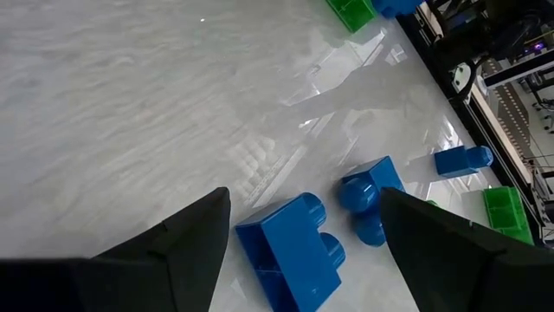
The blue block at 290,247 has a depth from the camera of 169 millimeters.
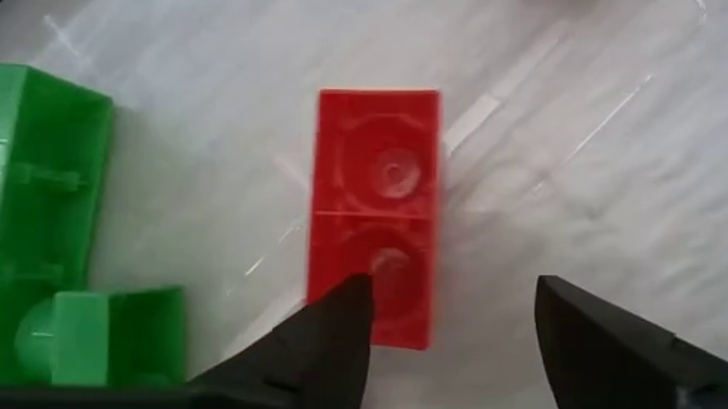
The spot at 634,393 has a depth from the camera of 62 millimeters.
